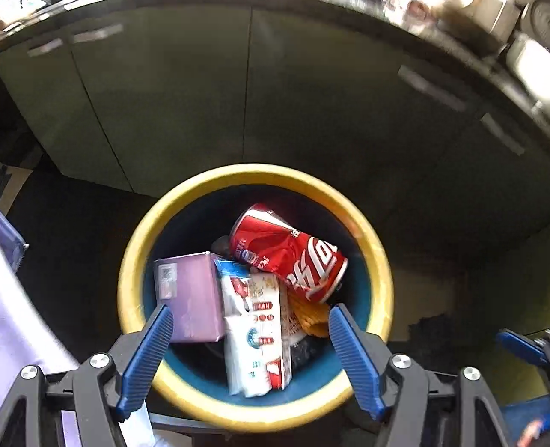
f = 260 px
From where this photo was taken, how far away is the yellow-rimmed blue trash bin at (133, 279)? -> 0.185 meters.
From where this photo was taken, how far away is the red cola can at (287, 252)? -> 0.236 meters.
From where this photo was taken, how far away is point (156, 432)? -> 0.564 meters.
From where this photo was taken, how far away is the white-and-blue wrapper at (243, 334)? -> 0.220 meters.
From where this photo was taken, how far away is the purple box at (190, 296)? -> 0.211 meters.
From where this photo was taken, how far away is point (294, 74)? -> 0.388 meters.
